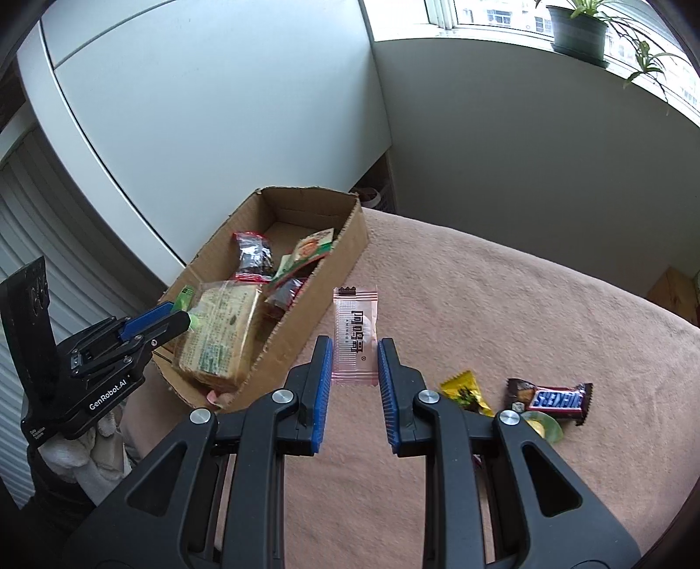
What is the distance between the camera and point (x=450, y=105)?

52.3 cm

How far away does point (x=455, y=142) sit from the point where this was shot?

59.7 cm

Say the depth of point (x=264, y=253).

30.4 cm

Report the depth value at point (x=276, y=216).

37.7 cm

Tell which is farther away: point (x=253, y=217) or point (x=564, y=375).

Point (x=253, y=217)

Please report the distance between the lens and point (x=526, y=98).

39.7 cm

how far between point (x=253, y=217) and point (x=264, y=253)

7.8 cm

